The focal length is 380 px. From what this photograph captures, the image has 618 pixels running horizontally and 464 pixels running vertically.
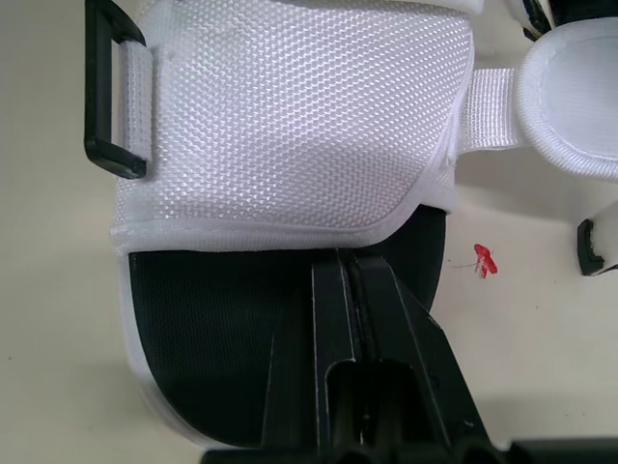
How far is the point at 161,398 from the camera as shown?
88 millimetres

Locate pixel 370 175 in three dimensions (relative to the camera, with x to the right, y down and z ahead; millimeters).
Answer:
(13, -13, 84)

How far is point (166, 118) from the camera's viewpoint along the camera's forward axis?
0.253 ft

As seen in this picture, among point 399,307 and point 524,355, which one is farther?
point 524,355

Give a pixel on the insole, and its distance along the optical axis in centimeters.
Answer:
(213, 330), 8.8 centimeters

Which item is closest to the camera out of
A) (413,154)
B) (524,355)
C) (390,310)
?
(390,310)

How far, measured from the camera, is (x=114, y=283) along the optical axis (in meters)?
0.10

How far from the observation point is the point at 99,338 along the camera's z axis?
3.83 inches

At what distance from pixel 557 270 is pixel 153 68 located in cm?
16.3

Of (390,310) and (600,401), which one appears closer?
(390,310)

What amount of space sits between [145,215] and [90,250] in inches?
1.64

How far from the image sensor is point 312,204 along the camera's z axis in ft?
0.26

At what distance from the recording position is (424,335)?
0.209ft

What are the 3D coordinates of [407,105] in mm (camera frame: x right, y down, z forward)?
(22, -29, 88)

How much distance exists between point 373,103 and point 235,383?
72 mm

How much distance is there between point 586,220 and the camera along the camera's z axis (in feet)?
0.53

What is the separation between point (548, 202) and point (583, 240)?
22 millimetres

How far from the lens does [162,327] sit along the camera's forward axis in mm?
86
